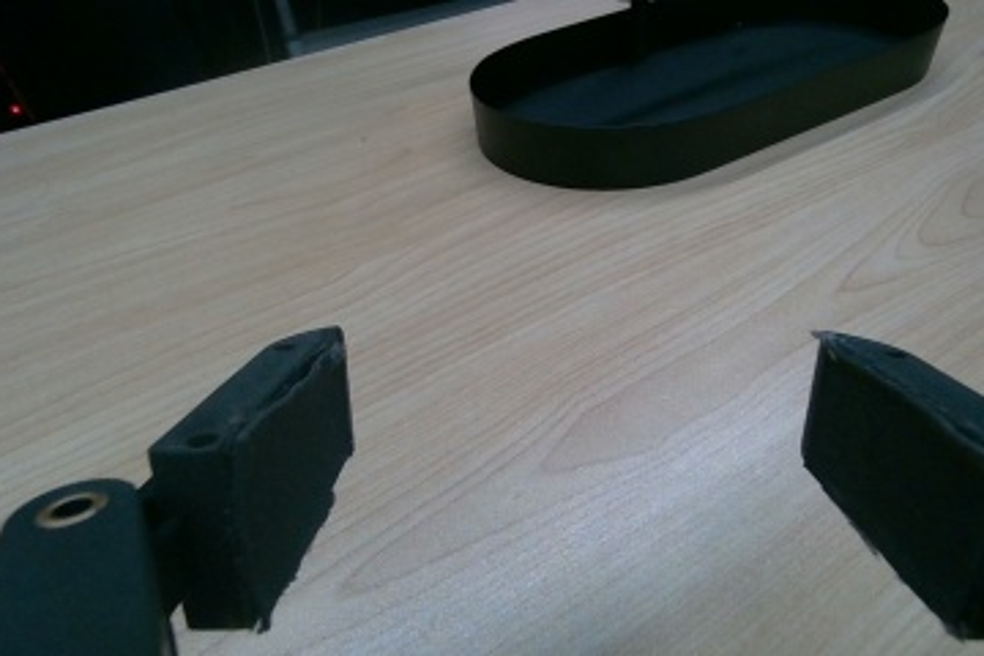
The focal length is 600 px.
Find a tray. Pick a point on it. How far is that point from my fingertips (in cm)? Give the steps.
Where the fingertips would meet: at (570, 367), depth ≈ 11.4 cm
Tray: at (638, 97), depth ≈ 34.6 cm
Forward = object depth - fingertip depth = 34.6 - 11.4 = 23.2 cm
Right of the fingertips ≈ 6.0 cm
Down from the fingertips ≈ -14.3 cm
Total distance = sqrt(forward^2 + right^2 + down^2) = sqrt(23.2^2 + 6.0^2 + (-14.3)^2) = 27.9 cm
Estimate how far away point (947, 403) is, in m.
0.071
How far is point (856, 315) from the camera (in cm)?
20.0
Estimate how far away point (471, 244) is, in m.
0.255
